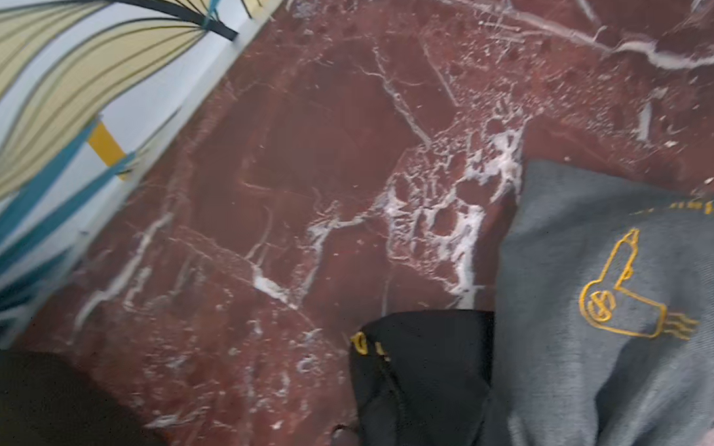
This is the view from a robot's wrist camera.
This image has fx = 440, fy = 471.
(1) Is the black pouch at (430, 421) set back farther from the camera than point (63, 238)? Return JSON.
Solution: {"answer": false}
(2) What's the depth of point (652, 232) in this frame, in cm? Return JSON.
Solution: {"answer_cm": 24.0}
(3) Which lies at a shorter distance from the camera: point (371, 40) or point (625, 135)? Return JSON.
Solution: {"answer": "point (625, 135)"}
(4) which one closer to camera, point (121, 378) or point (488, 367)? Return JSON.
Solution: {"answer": "point (488, 367)"}
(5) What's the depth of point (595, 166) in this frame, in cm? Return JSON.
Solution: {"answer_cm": 33.1}
